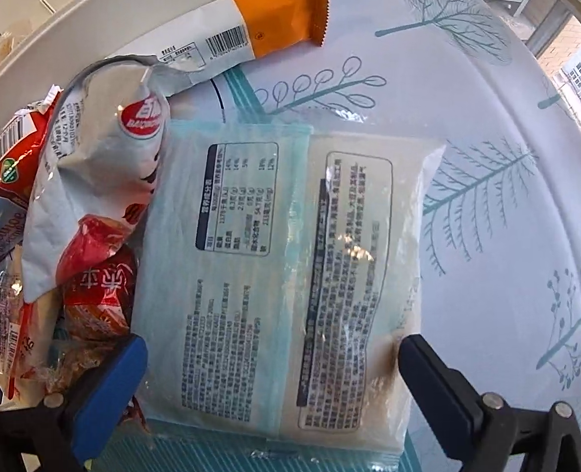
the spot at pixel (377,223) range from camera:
11.0 centimeters
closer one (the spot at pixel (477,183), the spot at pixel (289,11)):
the spot at pixel (289,11)
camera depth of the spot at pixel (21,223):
12.7 centimeters
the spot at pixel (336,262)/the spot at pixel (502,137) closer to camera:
the spot at pixel (336,262)
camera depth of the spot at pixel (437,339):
12.6 centimeters
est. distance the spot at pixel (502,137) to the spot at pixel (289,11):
13.2 centimeters
